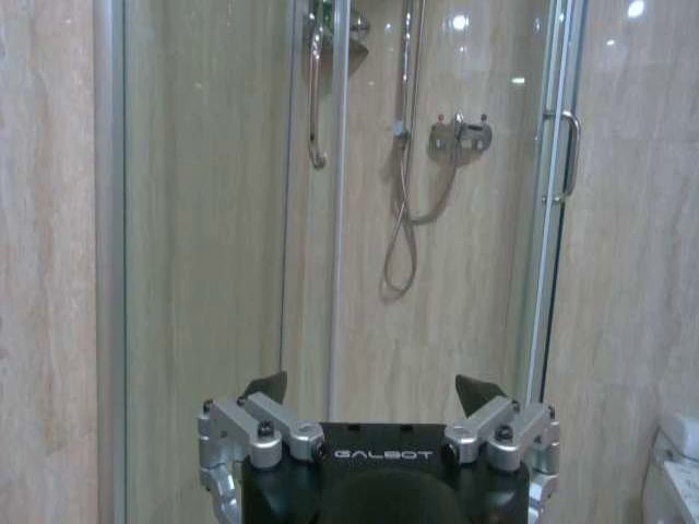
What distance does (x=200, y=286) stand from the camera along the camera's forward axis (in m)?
0.899

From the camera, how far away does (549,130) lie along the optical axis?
0.834 metres

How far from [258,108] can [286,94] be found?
0.178m

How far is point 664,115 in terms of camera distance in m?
1.090

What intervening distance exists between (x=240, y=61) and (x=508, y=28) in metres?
0.872

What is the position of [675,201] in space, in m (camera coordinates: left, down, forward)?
(-0.969, -0.142, 1.095)

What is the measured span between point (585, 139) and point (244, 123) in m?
1.055

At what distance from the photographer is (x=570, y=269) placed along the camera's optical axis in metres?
1.186

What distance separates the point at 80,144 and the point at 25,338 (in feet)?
0.834

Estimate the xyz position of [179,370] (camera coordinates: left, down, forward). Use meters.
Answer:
(0.417, 0.189, 0.844)

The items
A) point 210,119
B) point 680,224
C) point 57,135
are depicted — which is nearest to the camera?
point 57,135

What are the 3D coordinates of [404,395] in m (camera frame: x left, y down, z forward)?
(-0.186, 0.378, 1.373)

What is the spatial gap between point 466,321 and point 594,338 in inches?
15.85

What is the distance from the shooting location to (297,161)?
1.339 m

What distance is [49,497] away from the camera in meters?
0.621

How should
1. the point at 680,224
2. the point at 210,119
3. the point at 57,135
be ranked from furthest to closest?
the point at 680,224 > the point at 210,119 > the point at 57,135

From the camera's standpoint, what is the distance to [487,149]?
1243 mm

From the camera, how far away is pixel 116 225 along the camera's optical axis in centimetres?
68.6

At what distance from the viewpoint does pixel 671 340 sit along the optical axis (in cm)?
111.9

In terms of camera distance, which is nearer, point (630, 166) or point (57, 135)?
point (57, 135)

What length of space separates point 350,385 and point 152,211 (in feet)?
3.020

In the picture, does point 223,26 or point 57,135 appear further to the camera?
point 223,26

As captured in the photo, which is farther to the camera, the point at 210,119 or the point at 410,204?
the point at 410,204
